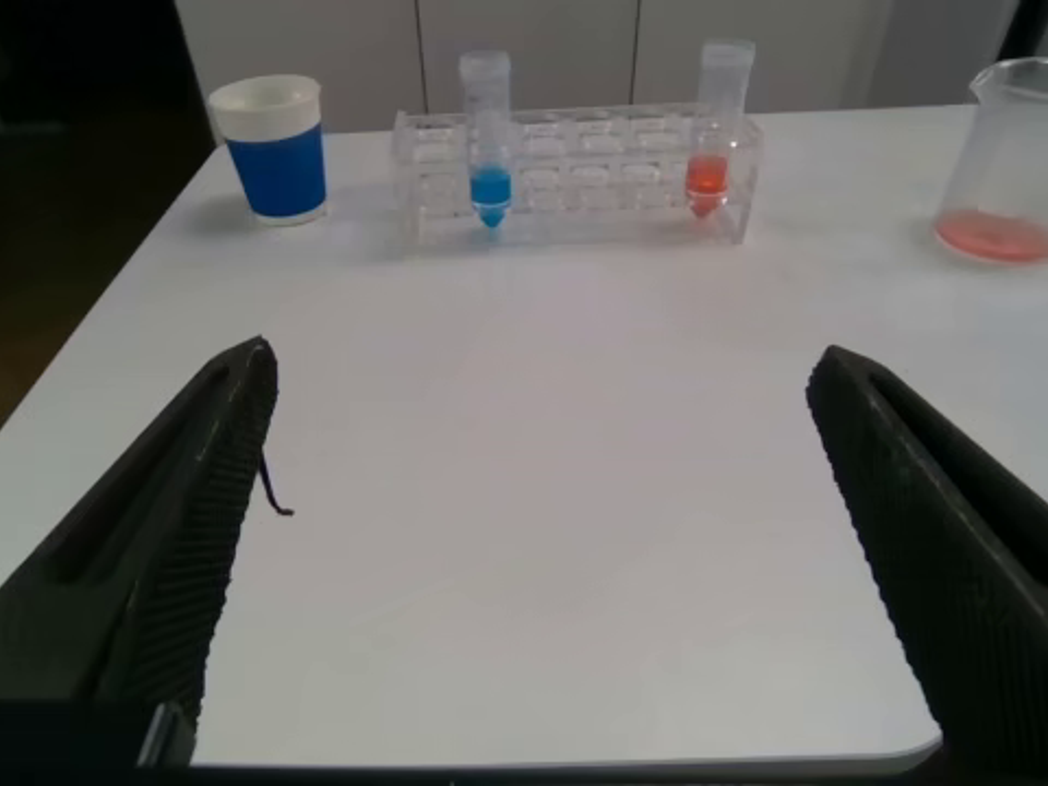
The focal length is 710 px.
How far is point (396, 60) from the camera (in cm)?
129.2
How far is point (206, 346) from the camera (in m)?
0.426
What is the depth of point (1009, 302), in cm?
41.7
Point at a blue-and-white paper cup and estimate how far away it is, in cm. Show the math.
Position in the image: (263, 105)
Endpoints: (264, 77), (271, 223)
Apparent size = sqrt((271 - 264)**2 + (223 - 77)**2) = 146 px
Physical size ~ 10.6 cm
Distance from the camera = focal length * physical size / apparent size = 710 * 10.6 / 146 = 51.5 cm
